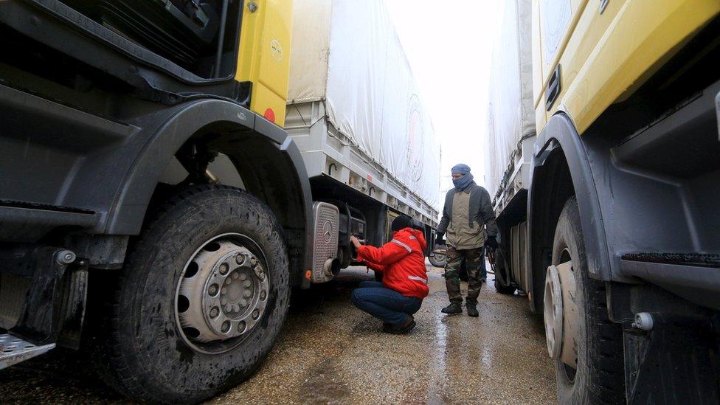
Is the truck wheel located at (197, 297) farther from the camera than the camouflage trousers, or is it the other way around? The camouflage trousers
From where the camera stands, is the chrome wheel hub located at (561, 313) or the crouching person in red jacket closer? The chrome wheel hub
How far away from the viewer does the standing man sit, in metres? 4.80 m
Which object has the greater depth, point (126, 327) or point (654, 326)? Point (126, 327)
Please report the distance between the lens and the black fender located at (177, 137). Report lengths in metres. 2.10 m
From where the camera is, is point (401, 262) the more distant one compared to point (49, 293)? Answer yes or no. Yes
